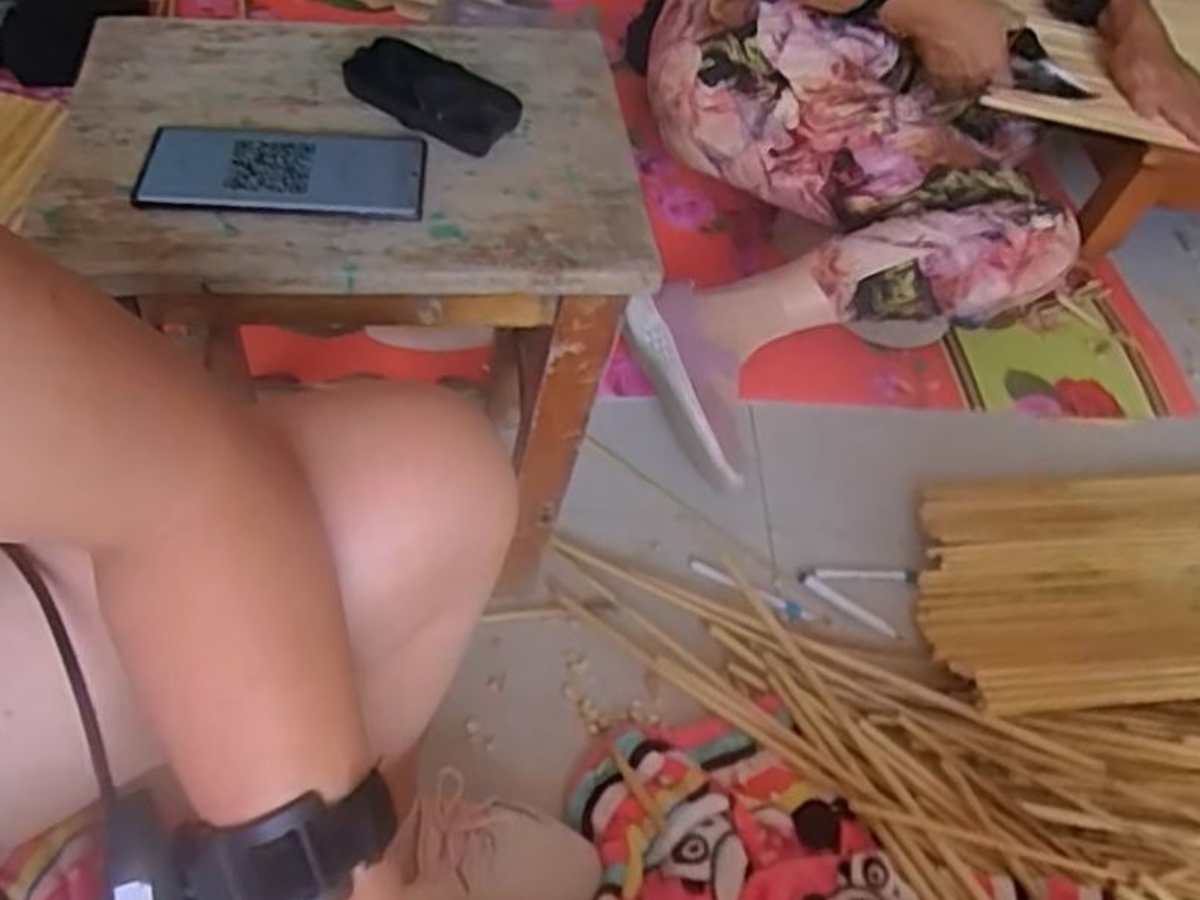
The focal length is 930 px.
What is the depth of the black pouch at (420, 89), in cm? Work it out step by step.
Opposite edges: (347, 57), (514, 130)
True span across the view: about 11.5 cm
Apparent span = sqrt((514 - 347)^2 + (130 - 57)^2) = 182 px
Depth = focal length * true span / apparent span = 930 * 11.5 / 182 = 58.8 cm
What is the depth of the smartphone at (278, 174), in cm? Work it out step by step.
Opposite edges: (140, 170), (425, 180)
True span across the view: about 16.8 cm
Apparent span = sqrt((425 - 140)^2 + (180 - 170)^2) = 285 px
Depth = focal length * true span / apparent span = 930 * 16.8 / 285 = 54.8 cm
